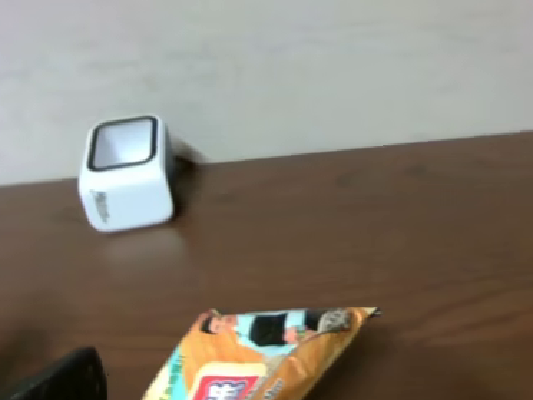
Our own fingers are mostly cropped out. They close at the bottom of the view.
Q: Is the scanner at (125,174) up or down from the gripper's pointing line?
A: Move the gripper down.
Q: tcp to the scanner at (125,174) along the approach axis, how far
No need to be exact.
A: Around 0.36 m to go.
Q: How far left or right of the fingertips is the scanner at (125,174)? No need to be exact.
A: That's 0.21 m left.
